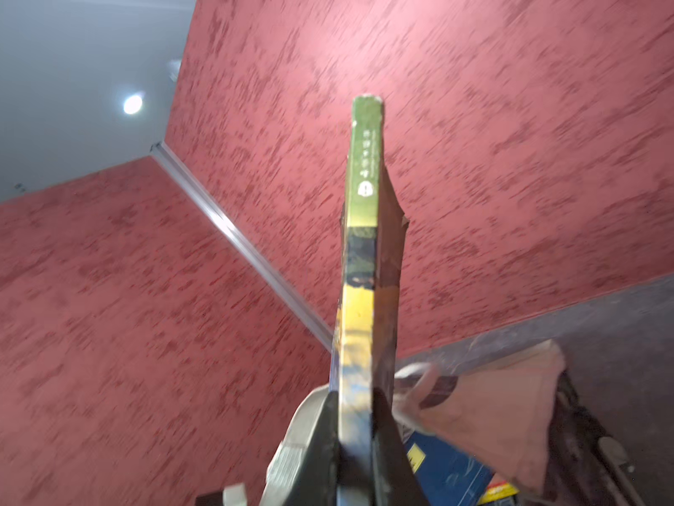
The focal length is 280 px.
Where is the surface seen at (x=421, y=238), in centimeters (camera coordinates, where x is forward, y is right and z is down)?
(63.5, 19.3, -3.0)

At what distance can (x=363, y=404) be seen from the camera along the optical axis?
0.07 m

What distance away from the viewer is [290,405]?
83.5cm

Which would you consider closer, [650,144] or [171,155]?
[650,144]

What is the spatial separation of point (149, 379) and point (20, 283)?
313 millimetres

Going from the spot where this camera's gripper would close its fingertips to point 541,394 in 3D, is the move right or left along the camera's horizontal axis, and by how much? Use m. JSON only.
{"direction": "right", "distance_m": 0.180}

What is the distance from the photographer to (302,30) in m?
0.53

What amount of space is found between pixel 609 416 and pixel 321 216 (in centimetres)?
62.5

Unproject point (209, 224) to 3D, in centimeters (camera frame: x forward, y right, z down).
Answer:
(91.2, -39.9, -8.6)

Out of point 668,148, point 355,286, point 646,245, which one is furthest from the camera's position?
point 646,245

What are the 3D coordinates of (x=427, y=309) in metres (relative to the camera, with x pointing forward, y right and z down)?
(0.735, 0.240, 0.138)

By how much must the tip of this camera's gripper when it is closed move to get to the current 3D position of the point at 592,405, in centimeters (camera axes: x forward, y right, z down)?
(29.5, 36.1, 15.4)

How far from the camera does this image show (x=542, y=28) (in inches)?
14.88

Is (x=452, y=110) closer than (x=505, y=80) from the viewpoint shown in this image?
No

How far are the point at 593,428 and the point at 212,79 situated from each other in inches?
35.85

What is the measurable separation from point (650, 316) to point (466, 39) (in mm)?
489

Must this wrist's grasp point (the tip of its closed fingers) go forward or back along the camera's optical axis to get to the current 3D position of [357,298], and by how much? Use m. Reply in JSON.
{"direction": "back", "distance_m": 0.021}

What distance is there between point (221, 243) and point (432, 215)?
65.1 centimetres

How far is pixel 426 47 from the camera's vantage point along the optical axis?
1.477ft

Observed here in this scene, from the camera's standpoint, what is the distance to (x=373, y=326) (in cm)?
7.5

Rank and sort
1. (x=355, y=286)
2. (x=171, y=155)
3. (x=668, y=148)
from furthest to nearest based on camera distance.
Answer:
(x=171, y=155)
(x=668, y=148)
(x=355, y=286)

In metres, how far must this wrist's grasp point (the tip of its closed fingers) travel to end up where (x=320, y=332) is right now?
0.90

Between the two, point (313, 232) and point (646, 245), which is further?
point (313, 232)

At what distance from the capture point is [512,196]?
50.4 cm

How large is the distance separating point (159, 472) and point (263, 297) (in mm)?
446

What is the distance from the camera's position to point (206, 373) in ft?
2.44

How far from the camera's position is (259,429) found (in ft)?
2.50
